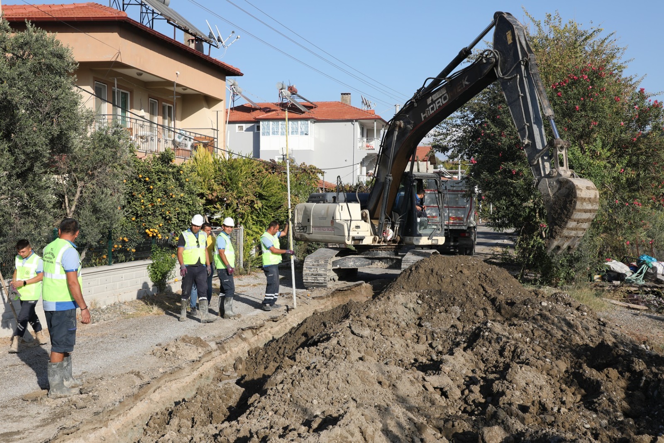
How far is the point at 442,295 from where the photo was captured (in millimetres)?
10352

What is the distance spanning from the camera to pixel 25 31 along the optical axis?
947cm

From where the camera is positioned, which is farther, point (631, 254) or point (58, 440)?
point (631, 254)

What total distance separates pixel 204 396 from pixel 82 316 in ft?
5.20

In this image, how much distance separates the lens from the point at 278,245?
1133cm

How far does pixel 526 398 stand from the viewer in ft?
19.3

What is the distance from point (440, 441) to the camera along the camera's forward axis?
492 centimetres

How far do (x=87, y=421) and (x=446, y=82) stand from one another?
895cm

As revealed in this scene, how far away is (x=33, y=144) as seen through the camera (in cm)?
907

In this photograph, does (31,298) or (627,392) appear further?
(31,298)

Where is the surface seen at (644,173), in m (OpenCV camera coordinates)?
(8.47, -1.30, 15.70)

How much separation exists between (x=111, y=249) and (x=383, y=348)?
21.3 feet

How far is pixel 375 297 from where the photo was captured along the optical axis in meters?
11.1

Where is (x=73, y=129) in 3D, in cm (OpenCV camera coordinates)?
(-437, -155, 980)

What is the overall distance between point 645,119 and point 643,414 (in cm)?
1315

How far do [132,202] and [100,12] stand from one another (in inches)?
300

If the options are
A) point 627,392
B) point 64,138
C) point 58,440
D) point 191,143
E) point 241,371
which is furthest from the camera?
point 191,143

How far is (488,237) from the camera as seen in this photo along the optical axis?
3750cm

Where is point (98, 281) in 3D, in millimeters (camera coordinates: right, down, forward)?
(-4382, 1131, 10867)

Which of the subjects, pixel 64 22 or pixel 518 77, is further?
pixel 64 22

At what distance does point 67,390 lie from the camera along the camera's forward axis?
6379 millimetres

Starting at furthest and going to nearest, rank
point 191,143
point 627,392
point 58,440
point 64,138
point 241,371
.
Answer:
point 191,143
point 64,138
point 241,371
point 627,392
point 58,440

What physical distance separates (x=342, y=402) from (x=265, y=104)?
45562 mm
